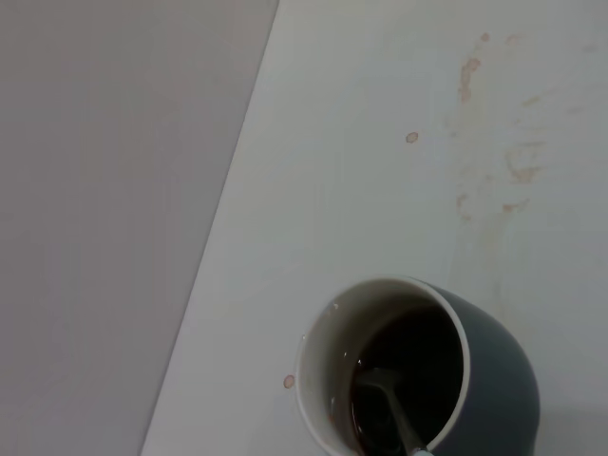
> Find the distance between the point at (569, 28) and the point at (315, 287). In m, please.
0.224 m.
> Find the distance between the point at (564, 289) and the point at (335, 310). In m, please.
0.117 m.
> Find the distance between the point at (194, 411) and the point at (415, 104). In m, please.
0.262 m.
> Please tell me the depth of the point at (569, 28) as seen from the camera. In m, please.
0.354 m.
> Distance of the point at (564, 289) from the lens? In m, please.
0.292 m.
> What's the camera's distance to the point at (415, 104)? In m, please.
0.400 m.
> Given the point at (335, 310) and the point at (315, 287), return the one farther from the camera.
The point at (315, 287).
